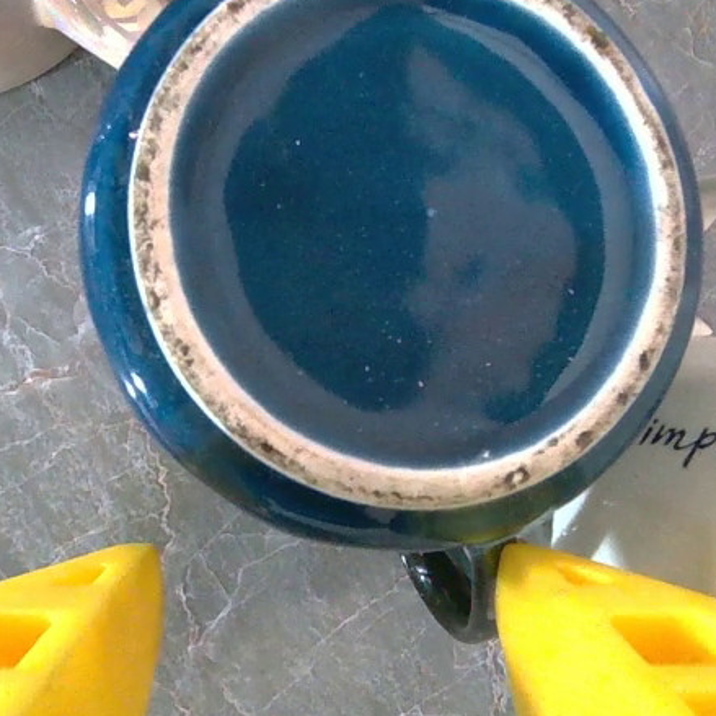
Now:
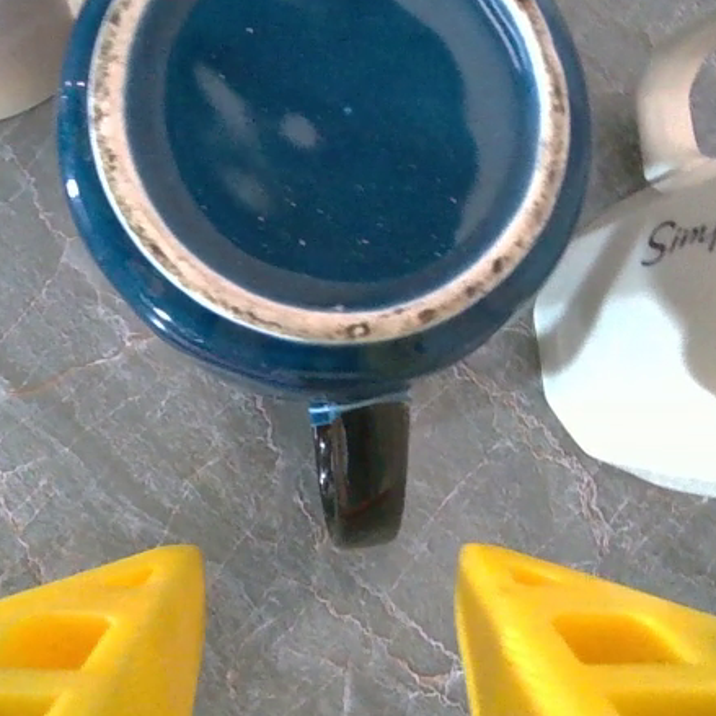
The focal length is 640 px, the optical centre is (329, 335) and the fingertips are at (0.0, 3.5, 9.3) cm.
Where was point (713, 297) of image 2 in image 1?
[673, 515]
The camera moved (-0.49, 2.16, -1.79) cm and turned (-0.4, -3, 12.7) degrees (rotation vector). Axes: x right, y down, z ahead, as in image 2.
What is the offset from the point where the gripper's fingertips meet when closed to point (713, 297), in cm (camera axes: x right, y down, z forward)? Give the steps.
Same point in image 1: (673, 515)
Lens distortion: small
Corrected for the turn = (673, 515) rotated by (0.4, 3, -12.7) degrees = (749, 430)
Parallax in y = 430 − 297 = 133 px
Pixels from centre = 430 − 335 = 95 px
Depth = (focal length × move down − pixels from centre × move ahead) ÷ parallax = (640 × 2.16 − 95 × (-1.79)) ÷ 133 = (1382.4 − (-170.05)) ÷ 133 = 1552.45 ÷ 133 = 11.7 cm
Right of the camera = (x − centre x) × depth ÷ focal length = (713 − 329) × 11.7 ÷ 640 = 7.0 cm
Down from the camera = (y − centre y) × depth ÷ focal length = (297 − 335) × 11.7 ÷ 640 = -0.7 cm
From the fingertips = (right, down, depth) − fingertips = (7.0, -0.7, 11.7) − (0.0, 3.5, 9.3) = (7.0, -4.2, 2.4) cm
Is that point where the fingertips would close? no
